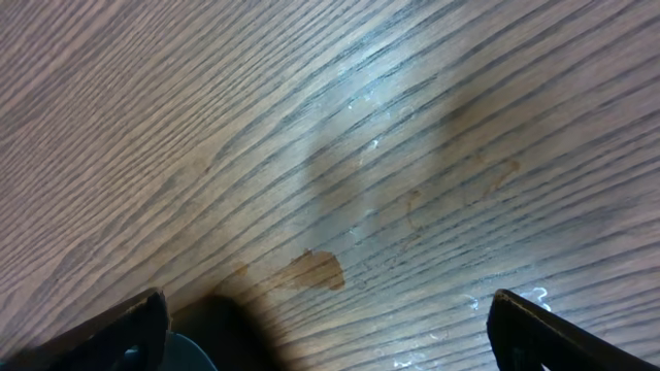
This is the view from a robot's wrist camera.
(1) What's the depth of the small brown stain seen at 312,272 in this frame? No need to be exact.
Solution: About 19cm
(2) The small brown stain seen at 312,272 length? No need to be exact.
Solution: About 3cm
